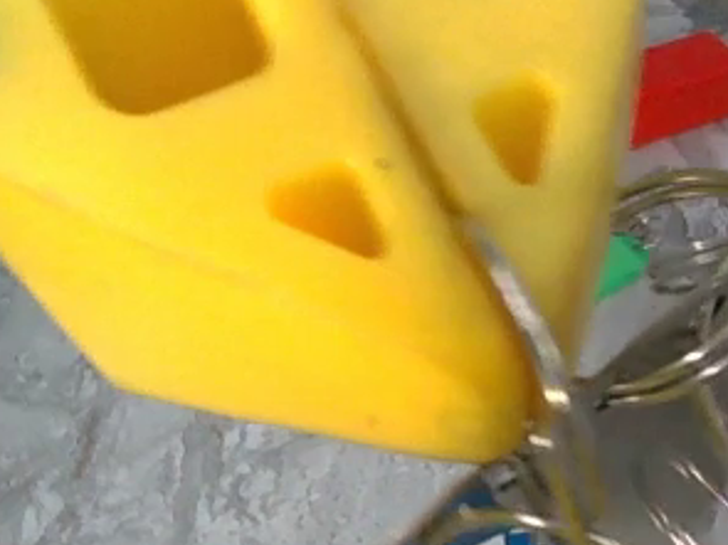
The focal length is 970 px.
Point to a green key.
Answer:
(620,262)

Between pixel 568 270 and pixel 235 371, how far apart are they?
0.022 meters

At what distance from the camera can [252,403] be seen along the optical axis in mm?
68

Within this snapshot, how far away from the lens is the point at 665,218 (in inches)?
15.58

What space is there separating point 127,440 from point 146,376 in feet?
0.908

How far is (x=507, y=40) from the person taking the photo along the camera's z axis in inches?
2.26

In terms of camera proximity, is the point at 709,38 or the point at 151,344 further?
the point at 709,38

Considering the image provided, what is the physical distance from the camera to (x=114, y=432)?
1.111 feet

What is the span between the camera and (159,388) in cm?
7.2

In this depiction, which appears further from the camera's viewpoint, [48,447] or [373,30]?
[48,447]

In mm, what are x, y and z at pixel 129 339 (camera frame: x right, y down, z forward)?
(-15, 5, 66)

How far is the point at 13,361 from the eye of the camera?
1.198 feet

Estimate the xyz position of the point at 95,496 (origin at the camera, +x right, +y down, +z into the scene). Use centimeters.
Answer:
(-8.5, 7.3, 32.1)

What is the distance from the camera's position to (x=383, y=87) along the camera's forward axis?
0.189 ft

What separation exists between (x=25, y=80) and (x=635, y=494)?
0.923 ft

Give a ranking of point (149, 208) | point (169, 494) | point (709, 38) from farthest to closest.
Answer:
point (709, 38) → point (169, 494) → point (149, 208)

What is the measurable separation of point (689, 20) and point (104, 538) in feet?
1.259

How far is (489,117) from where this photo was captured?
0.058m
